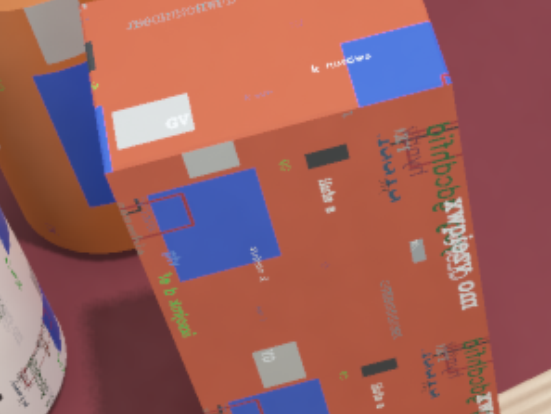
Estimate how far the box at [299, 205] lies from the spot at [80, 190] in the physical scene. Measure in mm.
Answer: My estimate is 168 mm.
What's the distance to the box at [299, 205] from the camera position, in mm?
Answer: About 439 mm.
Depth-wise, which is further back, the spot at [160, 106] or the spot at [179, 398]?
Answer: That's the spot at [179, 398].
